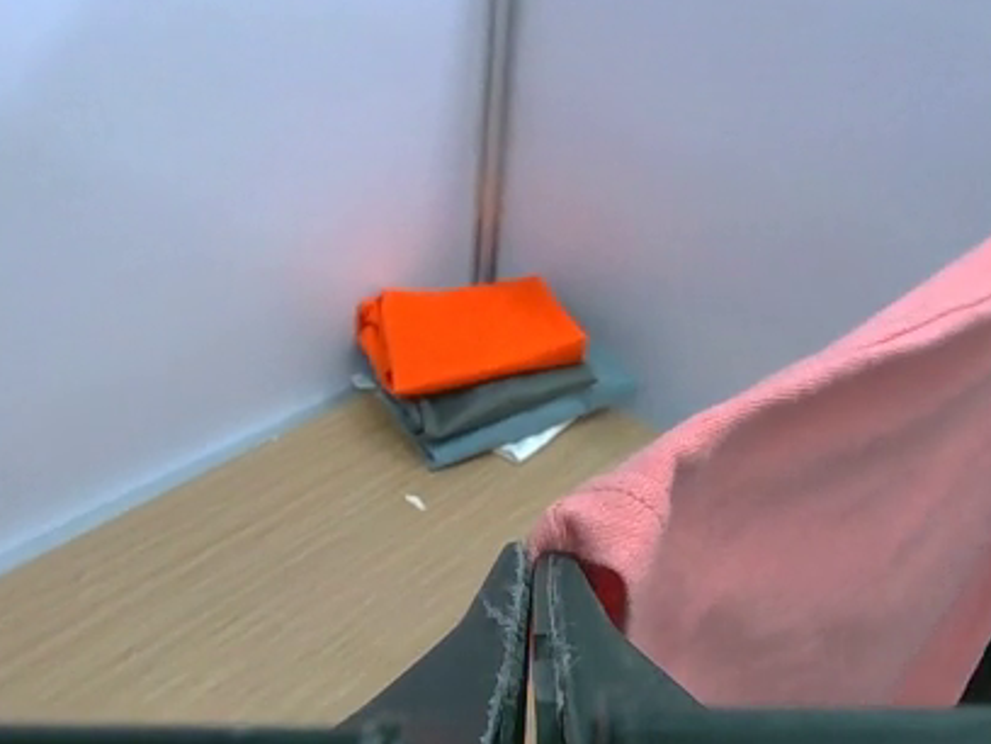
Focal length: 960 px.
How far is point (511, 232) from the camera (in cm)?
122.4
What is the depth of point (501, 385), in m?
1.065
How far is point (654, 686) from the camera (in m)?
0.088
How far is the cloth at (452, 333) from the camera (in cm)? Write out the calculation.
Physical span ~ 23.3 cm
Edges: (366, 351), (564, 311)
Apparent span = sqrt((564 - 366)**2 + (351 - 311)**2) = 202 px
Depth = focal length * physical span / apparent span = 960 * 23.3 / 202 = 110.7 cm
